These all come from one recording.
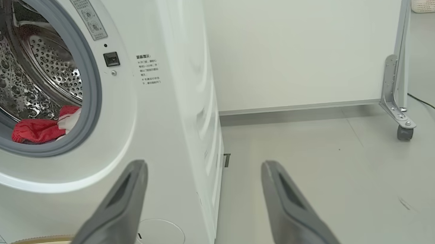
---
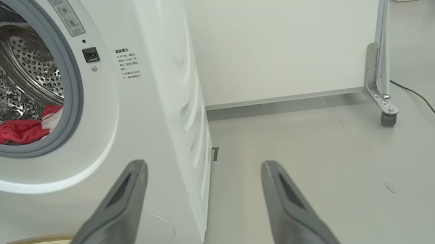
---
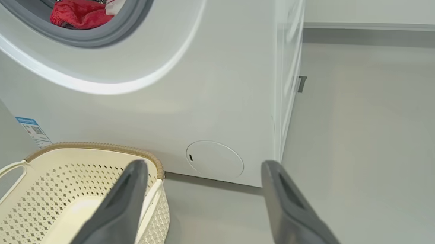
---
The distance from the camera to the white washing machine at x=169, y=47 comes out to 35 cm.
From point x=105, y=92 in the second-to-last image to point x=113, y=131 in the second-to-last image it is 6 cm.
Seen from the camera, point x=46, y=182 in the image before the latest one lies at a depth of 47 cm.
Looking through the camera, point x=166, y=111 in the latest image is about 41 cm away.
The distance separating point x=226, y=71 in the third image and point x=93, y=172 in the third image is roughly 29 cm.
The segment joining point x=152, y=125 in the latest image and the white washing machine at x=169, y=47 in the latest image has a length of 13 cm.
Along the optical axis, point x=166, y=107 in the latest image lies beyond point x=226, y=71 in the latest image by 6 cm.
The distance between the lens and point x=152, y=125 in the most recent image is 44 cm.
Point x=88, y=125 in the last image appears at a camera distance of 50 cm.
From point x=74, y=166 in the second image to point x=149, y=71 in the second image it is 21 cm.
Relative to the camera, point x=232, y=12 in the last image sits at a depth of 31 cm.
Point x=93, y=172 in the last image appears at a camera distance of 47 cm.
